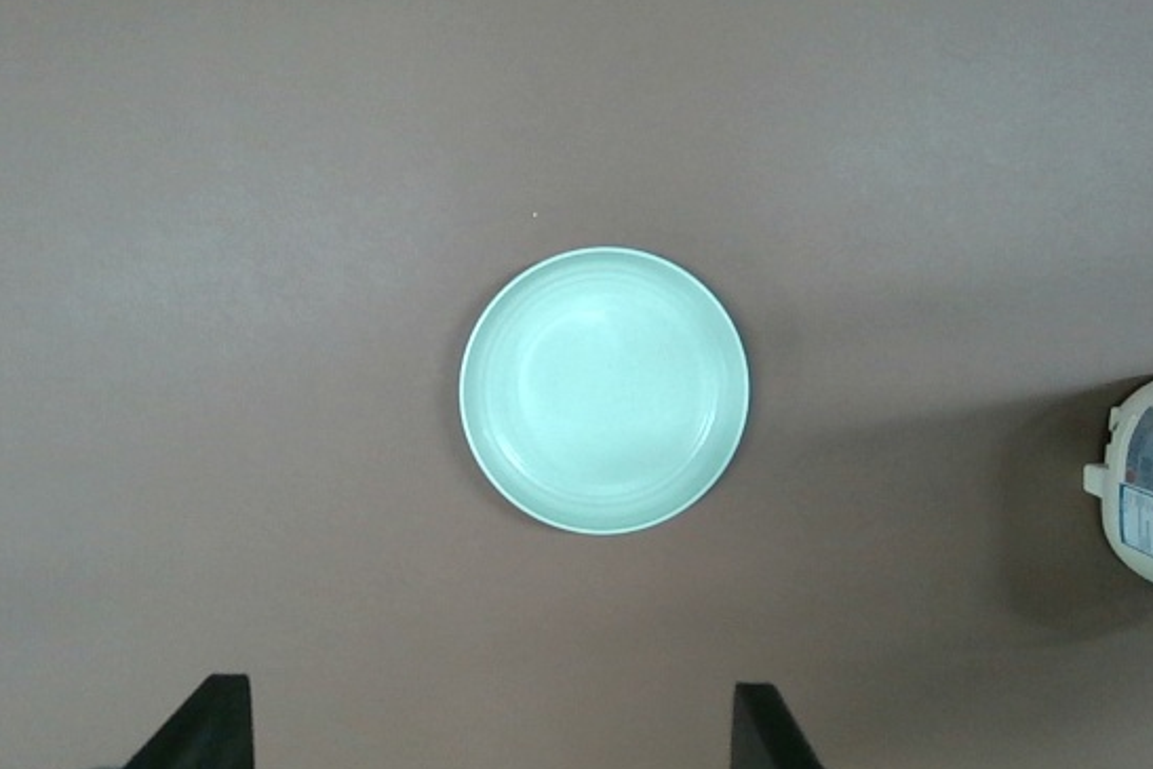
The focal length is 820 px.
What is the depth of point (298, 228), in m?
0.533
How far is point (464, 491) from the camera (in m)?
0.562
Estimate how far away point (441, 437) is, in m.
0.556
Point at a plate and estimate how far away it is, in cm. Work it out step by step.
Location: (601, 390)
Edges: (460, 390), (749, 390)
Size in pixels = 749 - 460 = 289 px
True size ≈ 18.7 cm
Distance = focal length * true size / size in pixels = 820 * 18.7 / 289 = 53.1 cm
